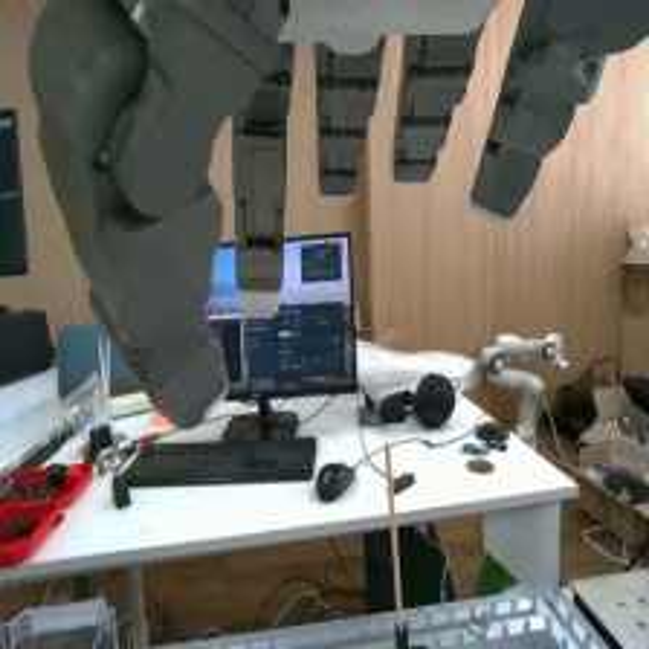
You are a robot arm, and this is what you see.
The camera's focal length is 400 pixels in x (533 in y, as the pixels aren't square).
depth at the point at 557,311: 272 cm
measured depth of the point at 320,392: 103 cm
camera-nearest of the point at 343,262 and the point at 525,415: The point at 343,262
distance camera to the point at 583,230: 270 cm
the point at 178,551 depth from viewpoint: 68 cm
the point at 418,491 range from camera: 77 cm
